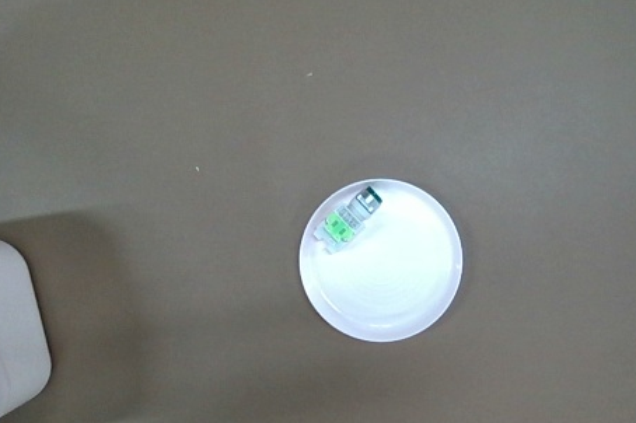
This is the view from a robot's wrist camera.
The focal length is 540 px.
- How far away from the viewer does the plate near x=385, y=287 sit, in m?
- 0.631 meters.
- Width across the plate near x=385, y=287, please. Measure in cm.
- That'd be about 18.4 centimeters.
